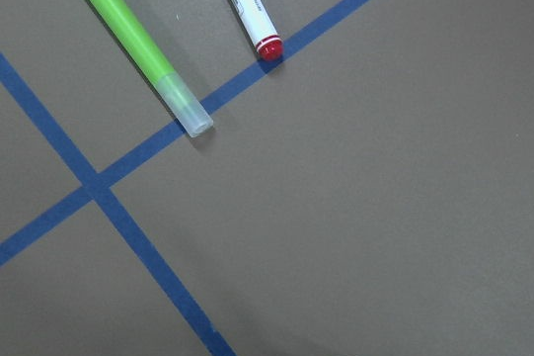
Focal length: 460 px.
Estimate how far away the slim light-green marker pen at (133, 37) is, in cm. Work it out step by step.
True size ≈ 1.4 cm
Endpoints: (123, 45), (144, 30)
Apparent size = √((144 − 123)² + (45 − 30)²) = 26 px
Depth = focal length × true size ÷ apparent size = 460 × 1.4 ÷ 26 = 24.8 cm
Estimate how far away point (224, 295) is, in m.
0.255
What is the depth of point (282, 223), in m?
0.263
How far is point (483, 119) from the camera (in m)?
0.285
